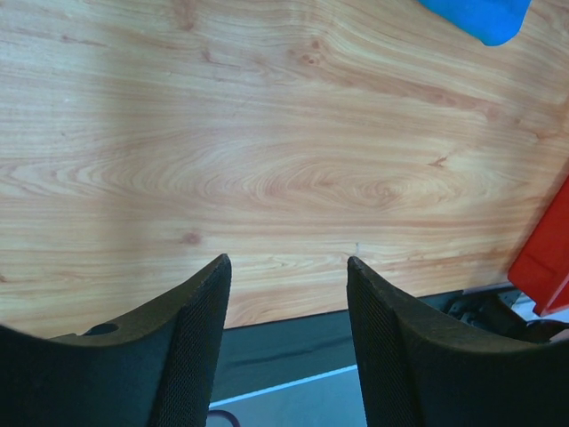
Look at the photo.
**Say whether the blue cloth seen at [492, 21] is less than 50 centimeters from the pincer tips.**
Yes

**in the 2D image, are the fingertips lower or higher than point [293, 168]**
Lower

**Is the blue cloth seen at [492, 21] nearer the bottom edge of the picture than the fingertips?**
No

